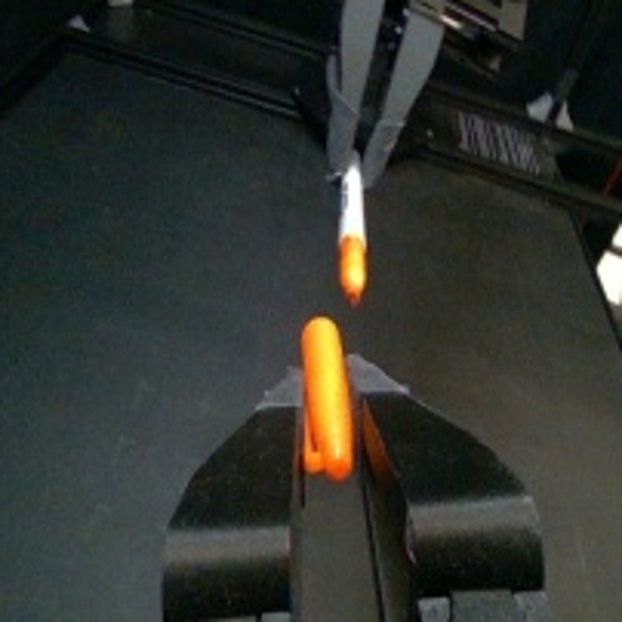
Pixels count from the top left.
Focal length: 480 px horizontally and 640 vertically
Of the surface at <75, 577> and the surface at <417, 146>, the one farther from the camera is the surface at <417, 146>.
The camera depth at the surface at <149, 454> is 36 centimetres.
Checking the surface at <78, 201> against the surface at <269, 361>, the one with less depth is the surface at <269, 361>.
